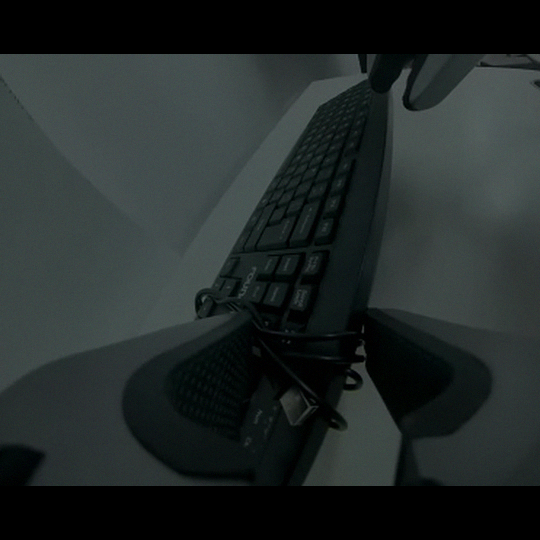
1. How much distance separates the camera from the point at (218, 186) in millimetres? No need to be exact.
~521 millimetres
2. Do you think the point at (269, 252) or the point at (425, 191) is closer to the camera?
the point at (269, 252)
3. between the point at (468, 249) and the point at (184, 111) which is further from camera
the point at (184, 111)
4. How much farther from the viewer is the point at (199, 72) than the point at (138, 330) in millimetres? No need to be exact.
~110 millimetres
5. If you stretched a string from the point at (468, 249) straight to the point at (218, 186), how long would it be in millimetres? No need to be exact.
~519 millimetres
